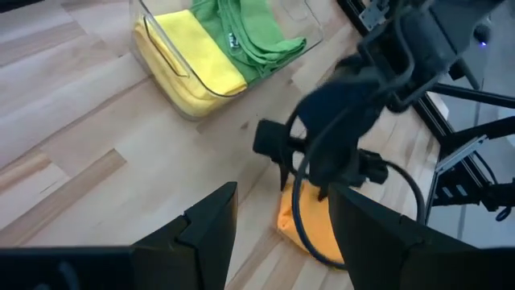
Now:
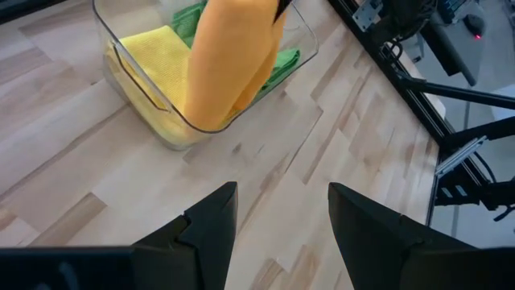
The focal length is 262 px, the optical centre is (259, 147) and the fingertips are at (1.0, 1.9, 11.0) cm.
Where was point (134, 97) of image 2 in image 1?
[157, 70]
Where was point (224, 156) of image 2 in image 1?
[233, 131]
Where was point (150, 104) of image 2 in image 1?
[171, 73]
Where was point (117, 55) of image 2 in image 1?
[146, 29]
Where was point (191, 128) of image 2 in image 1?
[207, 91]
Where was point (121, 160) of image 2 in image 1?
[141, 124]
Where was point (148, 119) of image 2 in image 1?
[167, 90]
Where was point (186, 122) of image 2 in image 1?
[203, 85]
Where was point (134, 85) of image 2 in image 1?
[159, 56]
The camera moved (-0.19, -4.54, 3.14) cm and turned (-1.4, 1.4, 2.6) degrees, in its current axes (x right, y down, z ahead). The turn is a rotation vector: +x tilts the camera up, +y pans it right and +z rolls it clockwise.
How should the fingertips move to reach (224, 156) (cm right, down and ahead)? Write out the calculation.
Match in image 1: (233, 131)
Lens distortion: small
Without the rotation = (233, 131) rotated by (1.4, -1.4, -2.6) degrees = (226, 126)
Parallax in y = 126 - 156 = -30 px
Pixels from centre = 126 - 147 = -21 px
Depth = (focal length * move down - pixels from centre * move ahead) / parallax = (262 * (-4.54) - (-21) * 3.14) / (-30) = (-1189.48 - (-65.94)) / (-30) = -1123.54 / (-30) = 37.5 cm
Right of the camera = (x - centre x) * depth / focal length = (224 - 259) * 37.5 / 262 = -5.0 cm
Down from the camera = (y - centre y) * depth / focal length = (156 - 147) * 37.5 / 262 = 1.3 cm
Offset = (right, down, depth) - fingertips = (-5.0, 1.3, 37.5) - (1.0, 1.9, 11.0) = (-6.0, -0.6, 26.5) cm
Between the fingers? no
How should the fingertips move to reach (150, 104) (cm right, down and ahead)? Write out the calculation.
Match in image 1: (171, 73)
Lens distortion: small
Without the rotation = (171, 73) rotated by (1.4, -1.4, -2.6) degrees = (160, 70)
Parallax in y = 70 - 104 = -34 px
Pixels from centre = 70 - 147 = -77 px
Depth = (focal length * move down - pixels from centre * move ahead) / parallax = (262 * (-4.54) - (-77) * 3.14) / (-34) = (-1189.48 - (-241.78)) / (-34) = -947.7 / (-34) = 27.9 cm
Right of the camera = (x - centre x) * depth / focal length = (150 - 259) * 27.9 / 262 = -11.6 cm
Down from the camera = (y - centre y) * depth / focal length = (104 - 147) * 27.9 / 262 = -4.6 cm
Offset = (right, down, depth) - fingertips = (-11.6, -4.6, 27.9) - (1.0, 1.9, 11.0) = (-12.6, -6.5, 16.9) cm
Between the fingers? no
